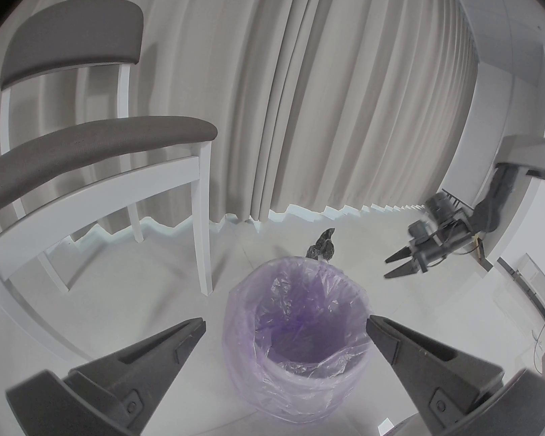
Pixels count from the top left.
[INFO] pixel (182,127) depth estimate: 20.7 centimetres
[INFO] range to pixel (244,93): 58.6 centimetres
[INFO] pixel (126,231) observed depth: 60.9 centimetres
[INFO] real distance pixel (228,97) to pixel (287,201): 56.2 centimetres
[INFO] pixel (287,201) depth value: 92.1 centimetres
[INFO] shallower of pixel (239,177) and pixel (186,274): Pixel (186,274)
